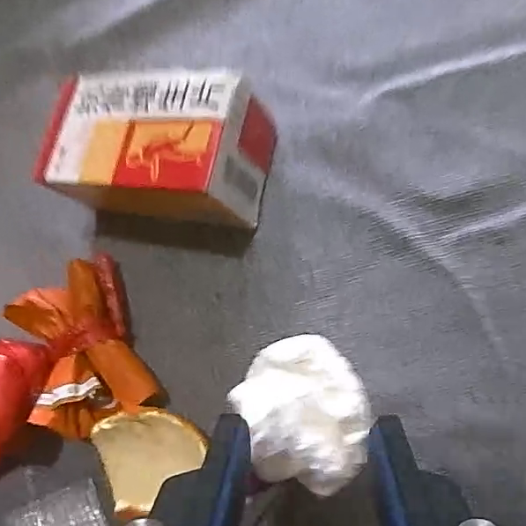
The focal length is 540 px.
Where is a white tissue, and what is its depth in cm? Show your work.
Pixel: (302, 399)
Edge pixels: (276, 342), (332, 493)
Apparent size = √((332 - 276)² + (493 - 342)²) = 161 px
Physical size ≈ 4.9 cm
Depth = focal length × physical size / apparent size = 540 × 4.9 / 161 = 16.4 cm
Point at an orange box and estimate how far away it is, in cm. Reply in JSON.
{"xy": [170, 144], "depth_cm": 18.0}
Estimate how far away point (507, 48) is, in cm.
20.3
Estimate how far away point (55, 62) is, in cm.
26.8
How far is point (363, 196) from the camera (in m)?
0.21
